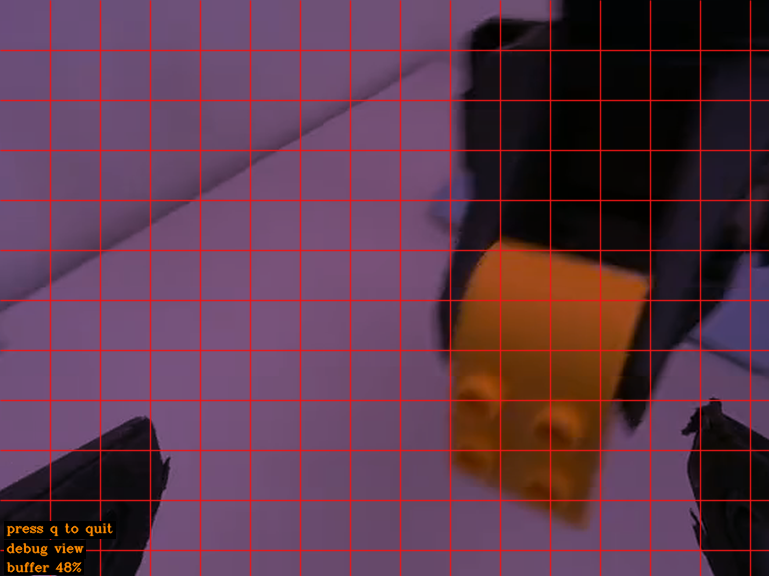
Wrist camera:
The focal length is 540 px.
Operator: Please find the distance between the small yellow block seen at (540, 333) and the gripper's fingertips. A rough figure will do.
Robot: approx 3 centimetres
